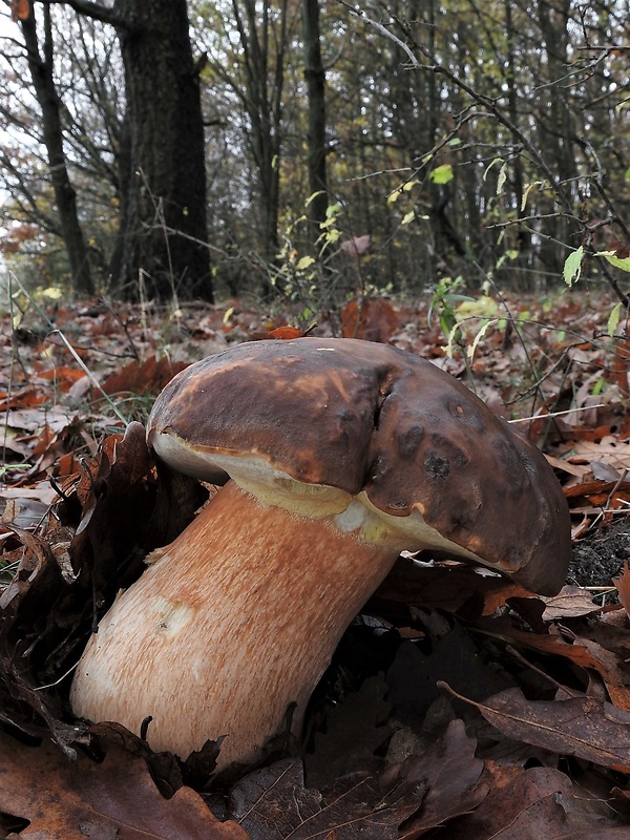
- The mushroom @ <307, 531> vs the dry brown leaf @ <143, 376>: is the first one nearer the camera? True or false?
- True
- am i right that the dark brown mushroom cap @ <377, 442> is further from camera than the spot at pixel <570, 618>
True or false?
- False
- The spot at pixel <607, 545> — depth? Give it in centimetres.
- Around 37.5 centimeters
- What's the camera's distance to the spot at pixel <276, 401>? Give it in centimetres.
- Around 24.4 centimeters
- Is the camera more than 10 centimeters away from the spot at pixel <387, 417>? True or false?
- True
